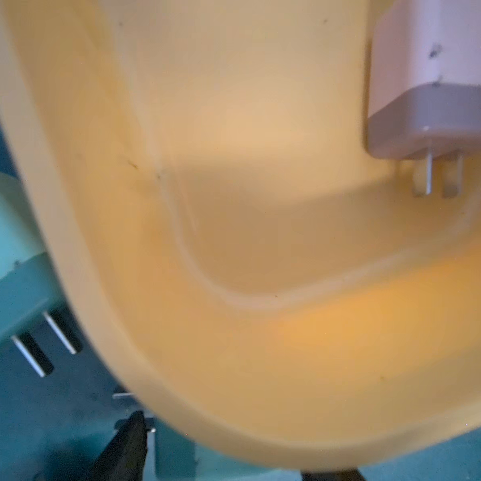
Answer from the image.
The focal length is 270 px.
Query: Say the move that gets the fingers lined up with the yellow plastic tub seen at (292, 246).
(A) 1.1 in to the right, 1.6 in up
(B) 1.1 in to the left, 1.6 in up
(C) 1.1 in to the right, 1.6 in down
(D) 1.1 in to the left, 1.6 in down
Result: A
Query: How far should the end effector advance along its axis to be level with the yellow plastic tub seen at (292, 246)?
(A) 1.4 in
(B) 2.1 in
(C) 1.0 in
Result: A
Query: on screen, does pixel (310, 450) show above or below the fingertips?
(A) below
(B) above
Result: A
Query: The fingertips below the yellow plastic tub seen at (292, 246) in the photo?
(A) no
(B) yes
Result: B
